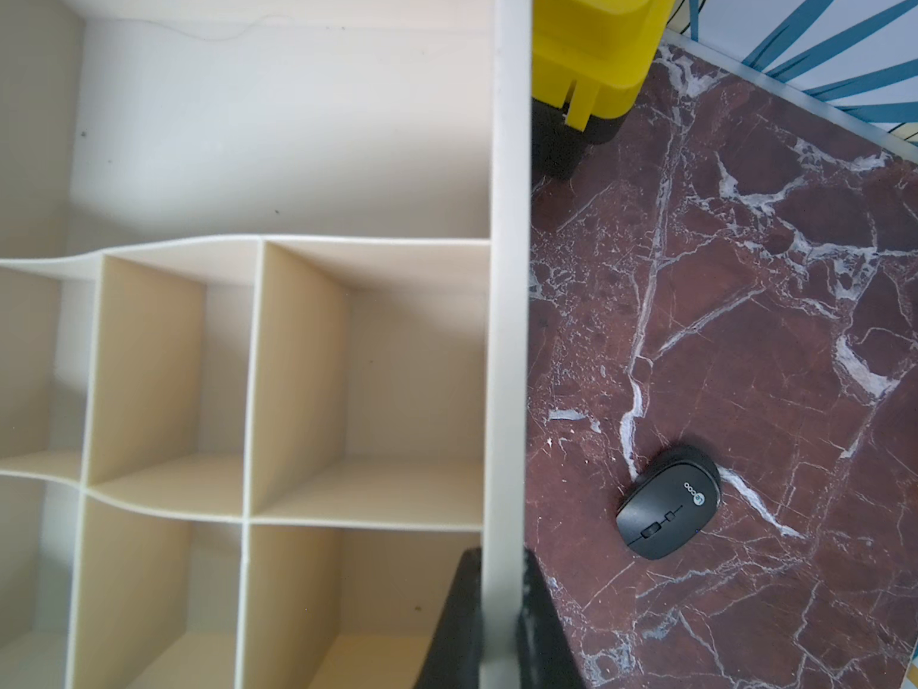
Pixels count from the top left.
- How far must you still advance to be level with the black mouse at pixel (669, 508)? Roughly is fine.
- 18 centimetres
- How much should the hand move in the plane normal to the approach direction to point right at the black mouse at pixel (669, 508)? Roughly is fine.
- right: 14 centimetres; down: 18 centimetres
